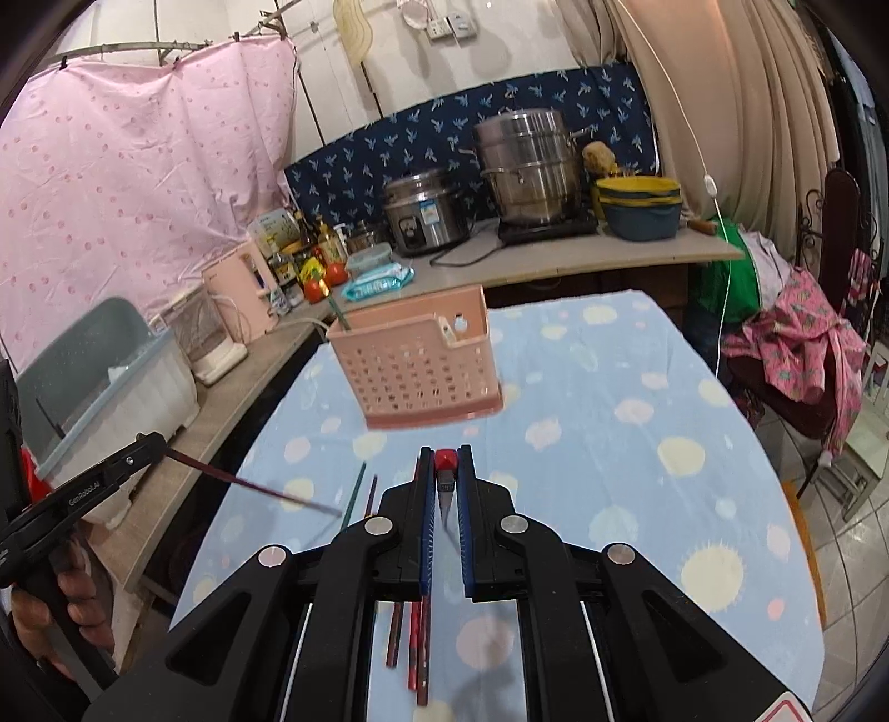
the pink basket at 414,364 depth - 39cm.
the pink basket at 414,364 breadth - 18cm.
